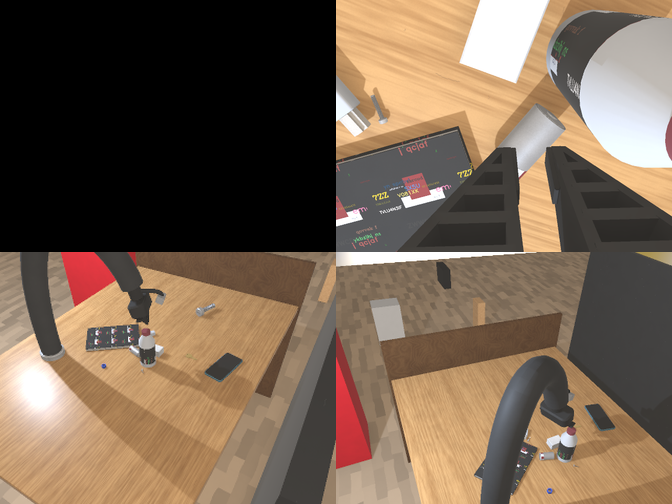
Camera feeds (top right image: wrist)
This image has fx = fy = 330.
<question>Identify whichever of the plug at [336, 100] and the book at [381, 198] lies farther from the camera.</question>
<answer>The book, I'd say.</answer>
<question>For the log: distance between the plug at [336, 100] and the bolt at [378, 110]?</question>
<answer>About 2.6cm apart.</answer>
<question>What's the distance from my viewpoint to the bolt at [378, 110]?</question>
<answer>About 21.8cm.</answer>
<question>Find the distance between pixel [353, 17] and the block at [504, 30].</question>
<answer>Straight line: 9.5cm.</answer>
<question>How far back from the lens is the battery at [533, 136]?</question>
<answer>Roughly 20.7cm from the viewpoint.</answer>
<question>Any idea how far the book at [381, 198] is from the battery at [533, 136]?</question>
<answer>roughly 12.0cm</answer>
